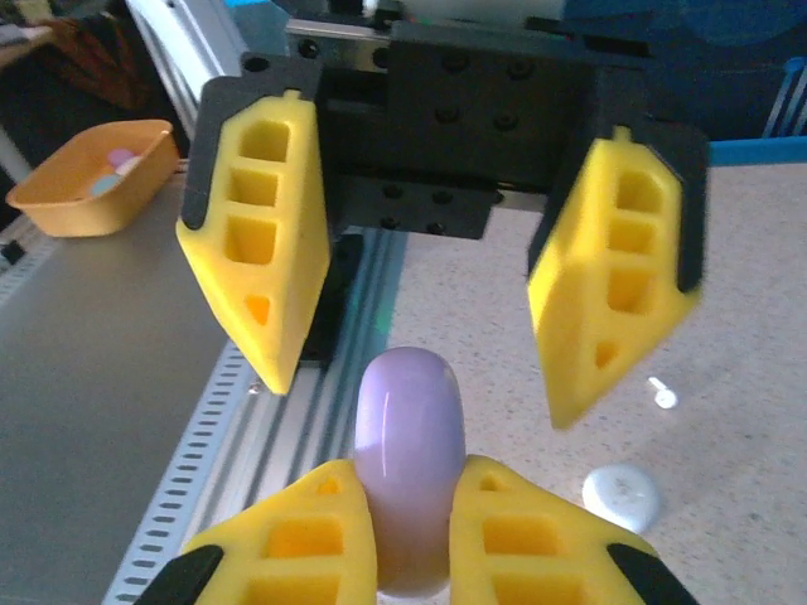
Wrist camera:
Question: If you edit the photo so the lilac puck at [406, 441] and the white round puck at [622, 495] trade places, would the lilac puck at [406, 441] then be on the left or right of the white round puck at [622, 495]? Return JSON.
Answer: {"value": "right"}

Question: Would pulling the white round puck at [622, 495] toward the lilac puck at [406, 441] mean dragging it to the right in the image? Return JSON.
Answer: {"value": "no"}

